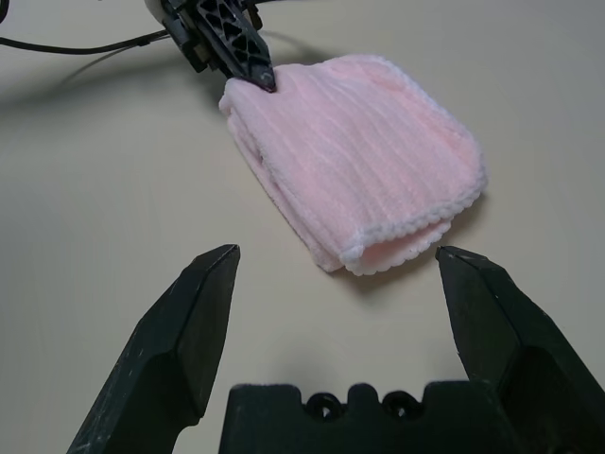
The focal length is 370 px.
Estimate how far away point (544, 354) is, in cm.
7.4
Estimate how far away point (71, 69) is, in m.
0.35
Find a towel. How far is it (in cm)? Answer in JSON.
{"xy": [366, 165], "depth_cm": 22.9}
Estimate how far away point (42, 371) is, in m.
0.17
